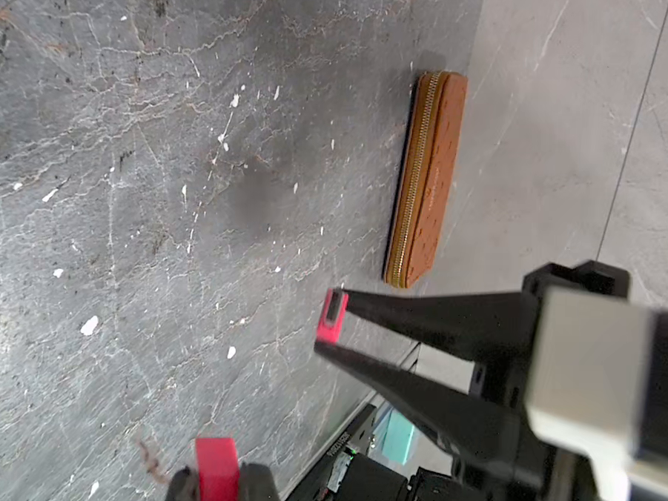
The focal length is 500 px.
> please estimate depth for the spot at pixel (276, 413)
Answer in cm. Leave out the unit.
35.9
> please estimate depth for the spot at pixel (262, 272)
Answer in cm. Leave out the unit.
28.7
> please estimate depth for the spot at pixel (521, 202)
Answer in cm. Leave out the unit.
72.6
